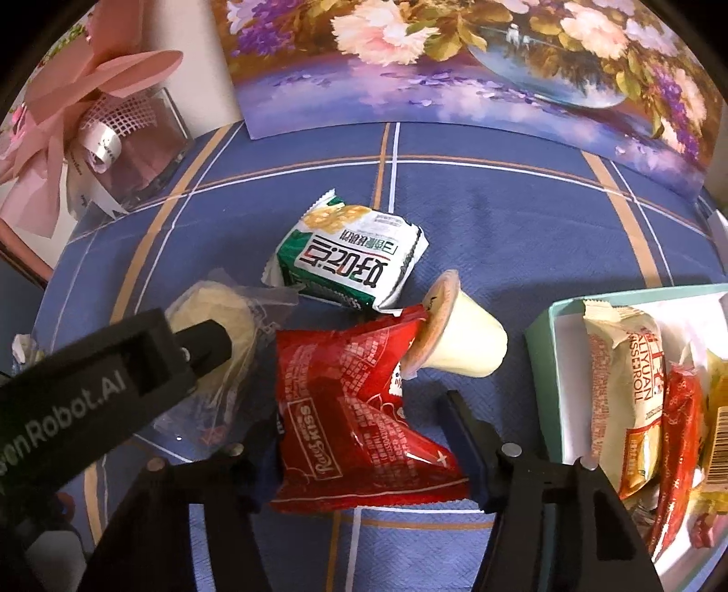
The point at 516,116 is at a depth of 18.2 cm.
Weighing the point at 385,141 against the point at 372,290 for camera distance, the nearer is the point at 372,290.
Relative to the camera, the point at 541,188 sits at a depth of 16.5 cm.
From where the picture was taken, the point at 583,446 is about 9.7 cm away.
The estimated depth of the point at 448,375 from the camera is 12.6 cm.
The depth of the point at 300,550 is 10.0 cm.
